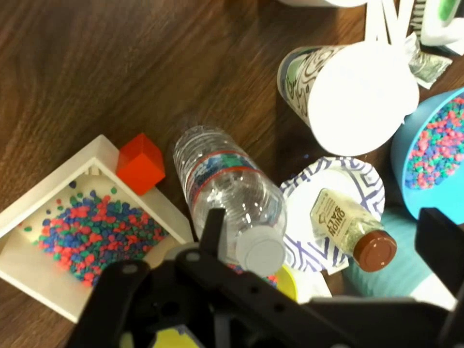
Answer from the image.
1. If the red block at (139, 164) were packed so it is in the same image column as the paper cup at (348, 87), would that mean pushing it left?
no
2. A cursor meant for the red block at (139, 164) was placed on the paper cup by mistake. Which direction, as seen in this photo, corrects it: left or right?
left
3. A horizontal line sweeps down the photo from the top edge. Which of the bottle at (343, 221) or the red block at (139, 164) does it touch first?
the red block
